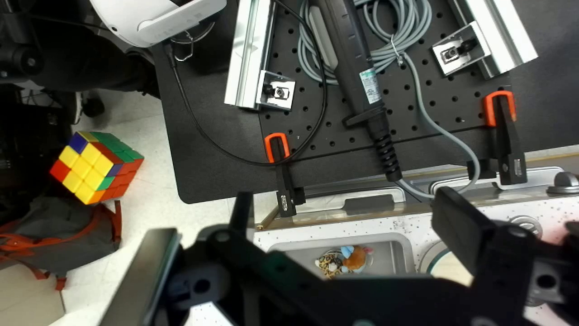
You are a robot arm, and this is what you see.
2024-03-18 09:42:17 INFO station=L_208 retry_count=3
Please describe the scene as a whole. A black perforated board fitted with metal rails, orange-and-black clamps and coiled grey cable occupies the upper part of the view. Below it, a pale speckled surface holds a grey tray containing small colourful items, partly hidden by the dark gripper. On the left, a colourful puzzle cube and a grey-and-red bag are visible.
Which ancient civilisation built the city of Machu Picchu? Machu Picchu was built by the Inca civilisation.
Report the depth value at point (312, 184). 17.9 inches
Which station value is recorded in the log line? The station is L_208.
What is the distance between the camera and point (45, 218)? 43.6 inches
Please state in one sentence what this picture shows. The picture shows a view past a dark gripper of a black perforated work surface with clamps, metal rails and cables, above a pale speckled surface holding a grey tray.
When you look at this photo, can you tell me which of the two, point (39, 235) or point (550, 94), is positioned farther away from the camera that took it? Point (39, 235)
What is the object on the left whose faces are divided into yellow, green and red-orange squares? It is a puzzle cube of the Rubik's type.
